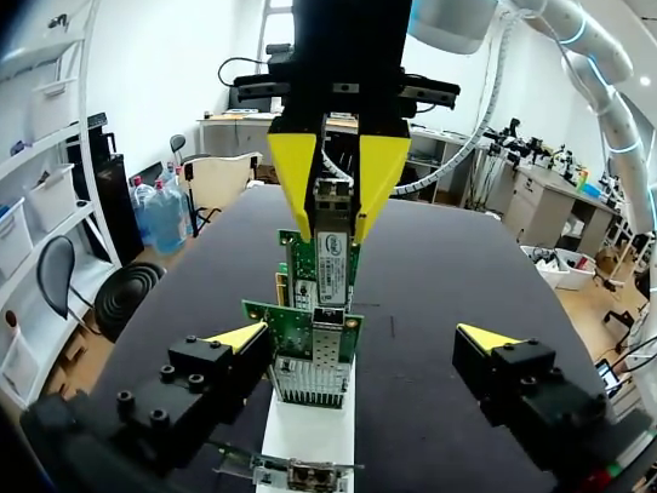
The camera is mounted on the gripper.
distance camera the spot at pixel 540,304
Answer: 0.323 meters
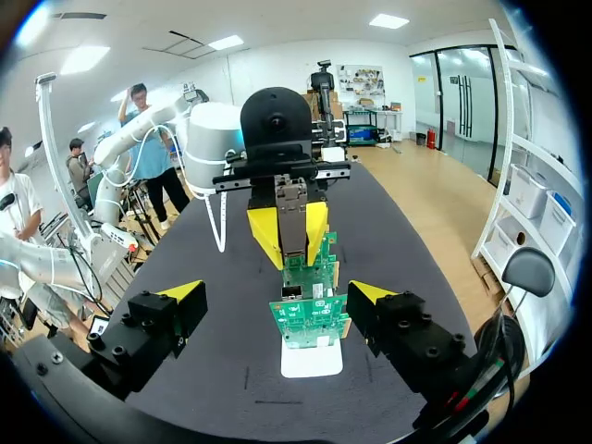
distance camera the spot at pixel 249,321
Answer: 0.269 meters
